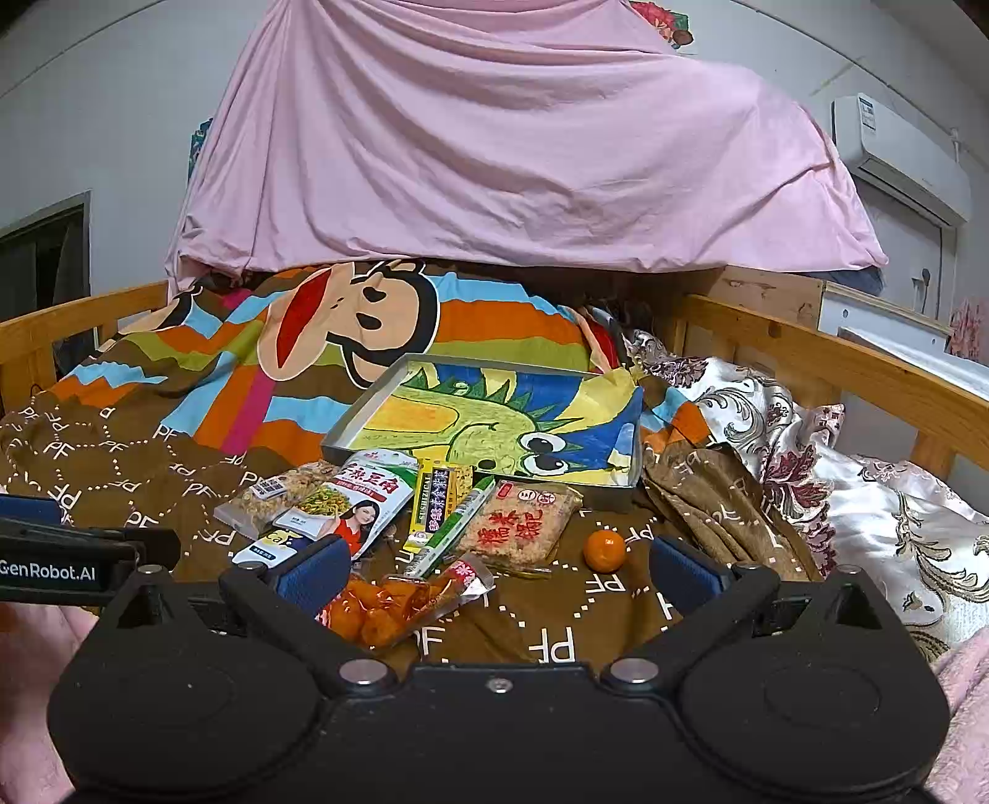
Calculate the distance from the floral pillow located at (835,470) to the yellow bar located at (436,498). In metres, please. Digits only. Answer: 0.358
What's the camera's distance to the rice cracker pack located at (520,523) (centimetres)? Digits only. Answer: 37.6
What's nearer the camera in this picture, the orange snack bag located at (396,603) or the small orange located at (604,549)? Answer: orange snack bag
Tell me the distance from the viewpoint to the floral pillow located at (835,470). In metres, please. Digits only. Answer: 0.315
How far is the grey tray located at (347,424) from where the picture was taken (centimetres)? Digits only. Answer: 55.8
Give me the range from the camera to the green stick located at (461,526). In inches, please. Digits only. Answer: 15.0
